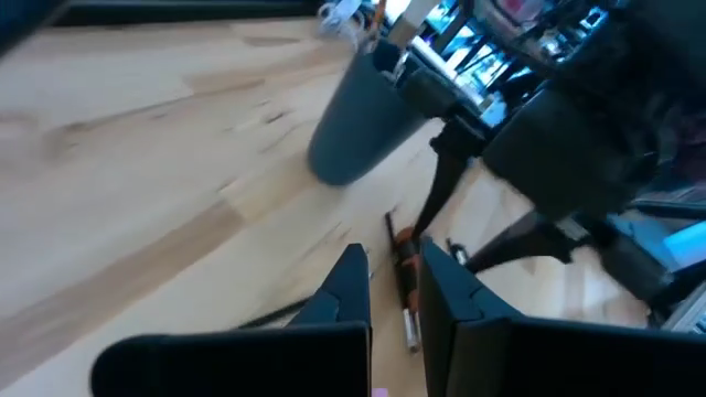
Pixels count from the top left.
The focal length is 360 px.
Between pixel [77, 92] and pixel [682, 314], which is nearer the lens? pixel [77, 92]
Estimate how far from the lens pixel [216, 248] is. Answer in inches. 9.9
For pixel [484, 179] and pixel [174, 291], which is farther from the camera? pixel [484, 179]
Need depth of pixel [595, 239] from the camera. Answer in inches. 7.9
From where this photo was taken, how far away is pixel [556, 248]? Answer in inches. 8.2
